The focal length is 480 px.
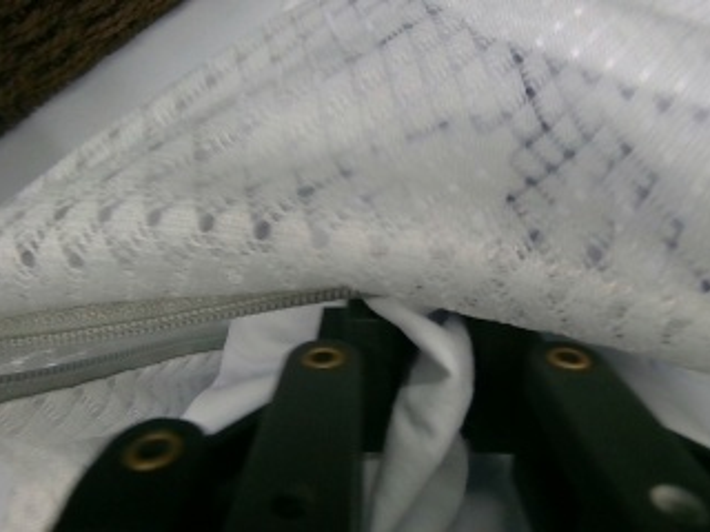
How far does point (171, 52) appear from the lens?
19.6 centimetres

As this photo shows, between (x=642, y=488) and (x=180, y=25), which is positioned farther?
(x=180, y=25)

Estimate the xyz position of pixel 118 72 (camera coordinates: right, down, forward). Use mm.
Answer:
(-93, -77, 193)

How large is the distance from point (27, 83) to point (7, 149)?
26mm

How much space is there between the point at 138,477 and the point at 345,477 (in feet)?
0.074

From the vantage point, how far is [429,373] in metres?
0.081

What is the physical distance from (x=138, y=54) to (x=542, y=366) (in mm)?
197

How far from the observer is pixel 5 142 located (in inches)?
7.28

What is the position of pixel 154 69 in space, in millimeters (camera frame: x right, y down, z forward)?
(-79, -78, 193)

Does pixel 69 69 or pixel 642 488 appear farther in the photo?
pixel 69 69

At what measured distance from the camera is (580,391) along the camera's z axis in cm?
6.3

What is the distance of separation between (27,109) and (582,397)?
8.34 inches

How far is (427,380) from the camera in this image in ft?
0.262

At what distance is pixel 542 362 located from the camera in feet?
0.227

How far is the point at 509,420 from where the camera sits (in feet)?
0.258

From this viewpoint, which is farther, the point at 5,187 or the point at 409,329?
the point at 5,187

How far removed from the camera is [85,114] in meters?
0.188

